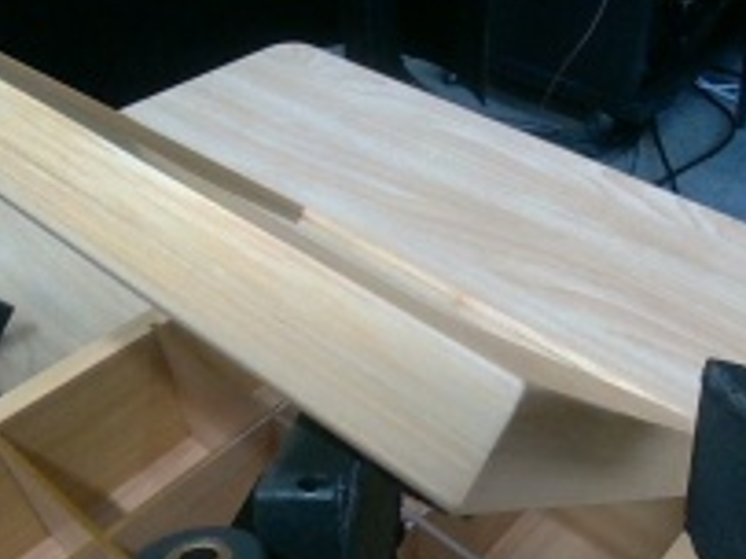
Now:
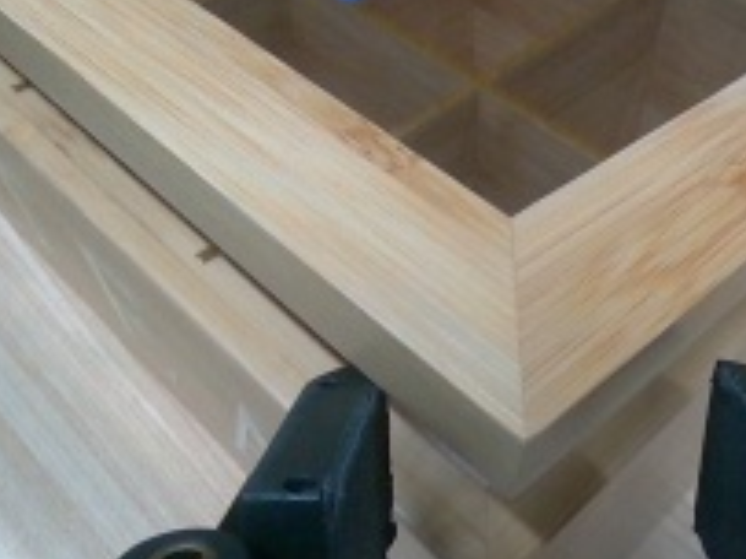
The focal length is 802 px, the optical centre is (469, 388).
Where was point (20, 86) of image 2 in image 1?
out of view
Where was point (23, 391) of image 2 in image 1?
out of view
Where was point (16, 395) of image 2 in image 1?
out of view
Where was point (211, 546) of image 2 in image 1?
on the gripper
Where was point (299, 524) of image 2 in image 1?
on the gripper
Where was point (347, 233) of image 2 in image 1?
out of view
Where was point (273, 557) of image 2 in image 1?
on the gripper
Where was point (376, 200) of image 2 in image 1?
out of view
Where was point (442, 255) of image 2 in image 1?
out of view
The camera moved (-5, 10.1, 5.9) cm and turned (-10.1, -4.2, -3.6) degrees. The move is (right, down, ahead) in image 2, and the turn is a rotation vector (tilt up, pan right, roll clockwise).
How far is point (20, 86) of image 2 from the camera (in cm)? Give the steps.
Match in image 1: out of view, so can't triangulate
Depth by eye: about 17.2 cm
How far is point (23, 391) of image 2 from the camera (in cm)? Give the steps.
Match in image 1: out of view, so can't triangulate
Depth by eye: about 21.6 cm
